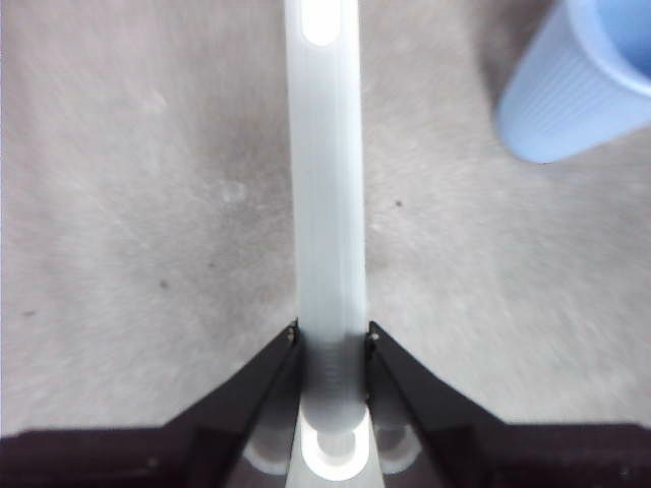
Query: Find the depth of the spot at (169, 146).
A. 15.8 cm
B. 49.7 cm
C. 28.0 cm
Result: C
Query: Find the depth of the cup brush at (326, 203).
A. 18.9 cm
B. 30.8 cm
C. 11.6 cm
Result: C
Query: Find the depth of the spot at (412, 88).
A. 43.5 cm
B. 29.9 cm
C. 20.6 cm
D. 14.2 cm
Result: B
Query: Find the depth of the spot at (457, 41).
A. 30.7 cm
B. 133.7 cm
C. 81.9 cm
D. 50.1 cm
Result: A
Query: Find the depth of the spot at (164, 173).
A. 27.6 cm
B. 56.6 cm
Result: A
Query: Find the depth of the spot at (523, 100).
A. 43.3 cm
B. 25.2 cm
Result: B
